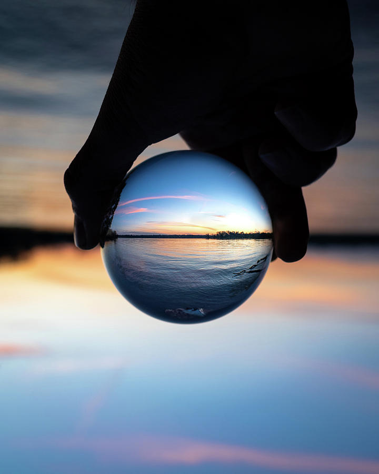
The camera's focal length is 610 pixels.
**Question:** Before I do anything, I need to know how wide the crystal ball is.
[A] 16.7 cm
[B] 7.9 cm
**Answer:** B

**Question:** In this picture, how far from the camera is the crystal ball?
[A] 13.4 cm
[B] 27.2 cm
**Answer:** B

